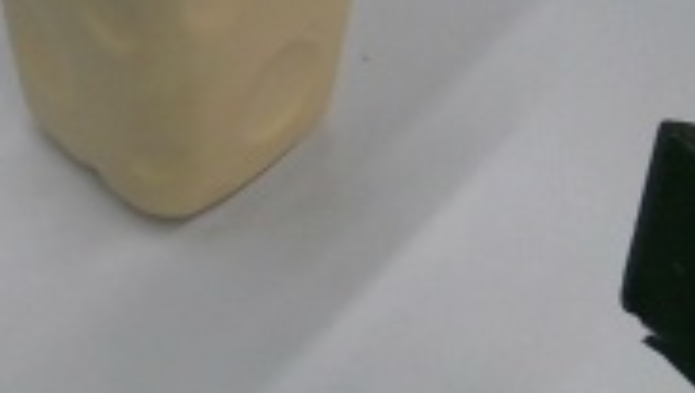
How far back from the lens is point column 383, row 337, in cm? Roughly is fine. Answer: ~23 cm
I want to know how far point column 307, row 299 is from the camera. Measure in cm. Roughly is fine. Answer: ~24 cm
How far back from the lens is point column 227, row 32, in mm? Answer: ~189 mm
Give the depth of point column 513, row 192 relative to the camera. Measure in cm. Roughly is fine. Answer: ~27 cm
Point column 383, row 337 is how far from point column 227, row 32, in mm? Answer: ~95 mm
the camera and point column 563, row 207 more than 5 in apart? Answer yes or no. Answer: Yes
